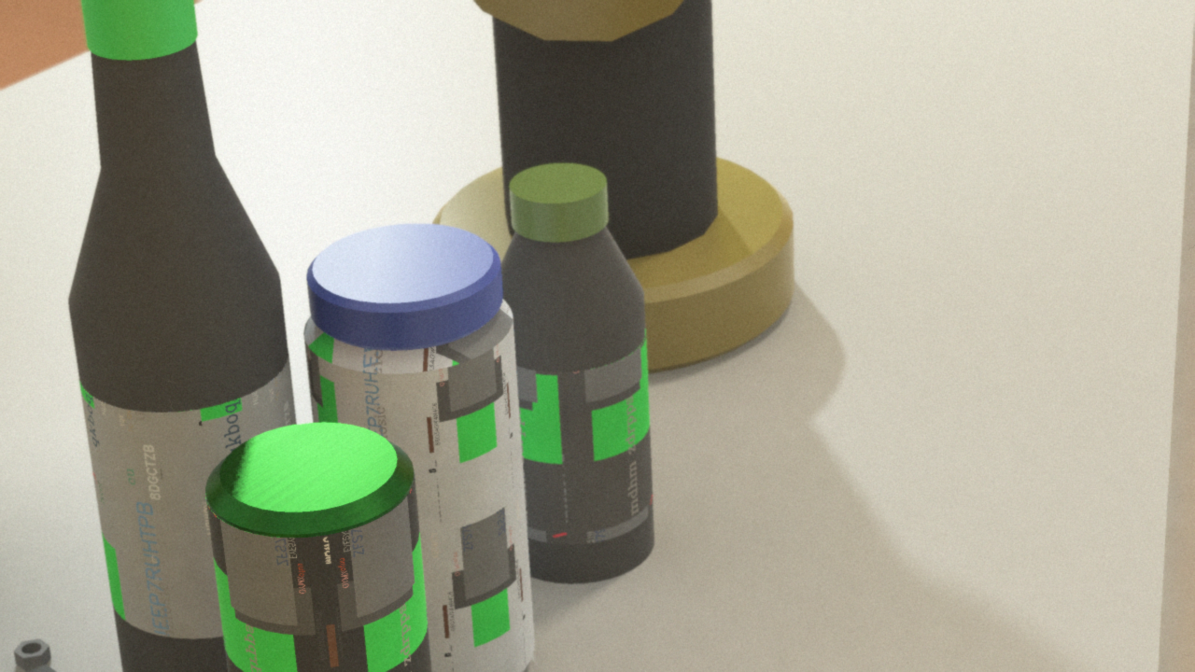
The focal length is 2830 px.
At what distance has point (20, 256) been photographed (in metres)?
1.147

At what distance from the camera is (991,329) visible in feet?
3.453

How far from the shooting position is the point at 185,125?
0.764m

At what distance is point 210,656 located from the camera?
0.821 meters

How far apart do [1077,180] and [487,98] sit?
0.273 metres

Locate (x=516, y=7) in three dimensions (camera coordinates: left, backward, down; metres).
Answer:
(0.028, -0.978, -0.114)

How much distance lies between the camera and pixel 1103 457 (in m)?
0.965

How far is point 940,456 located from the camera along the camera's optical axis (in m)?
0.971

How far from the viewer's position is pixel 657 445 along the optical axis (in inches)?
38.83

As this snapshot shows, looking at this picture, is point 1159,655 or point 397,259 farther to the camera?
point 397,259

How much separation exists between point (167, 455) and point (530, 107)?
0.906 ft

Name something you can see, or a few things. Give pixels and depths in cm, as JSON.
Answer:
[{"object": "bottle", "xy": [578, 379], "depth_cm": 87.5}, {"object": "nut", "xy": [32, 654], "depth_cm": 87.8}]

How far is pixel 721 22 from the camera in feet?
4.401

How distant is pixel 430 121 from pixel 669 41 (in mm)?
263

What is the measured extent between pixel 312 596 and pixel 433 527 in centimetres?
11.4

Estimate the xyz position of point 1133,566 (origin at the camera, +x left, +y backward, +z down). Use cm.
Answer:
(-17.2, -90.4, 7.4)

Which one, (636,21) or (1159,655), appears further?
(636,21)

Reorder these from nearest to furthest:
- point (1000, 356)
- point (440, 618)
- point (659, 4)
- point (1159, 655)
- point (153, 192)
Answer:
1. point (1159, 655)
2. point (153, 192)
3. point (440, 618)
4. point (659, 4)
5. point (1000, 356)
